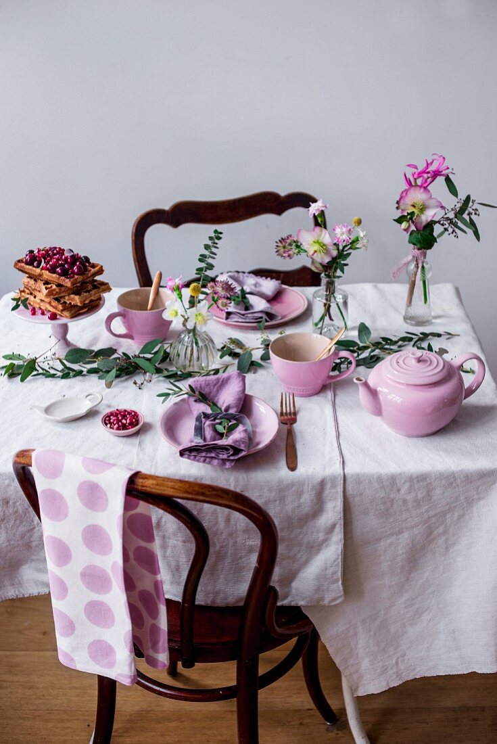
breadth of the bouquet of flowers at <326, 262>: 0.17 m.
the bouquet of flowers at <326, 262> max extent: 0.26 m.
the pink ceramic teapot tip-to-tip length: 0.21 m.
the pink dessert plate at <251, 408> tip-to-tip length: 0.21 m.
est. length of the white cake stand: 0.16 m.
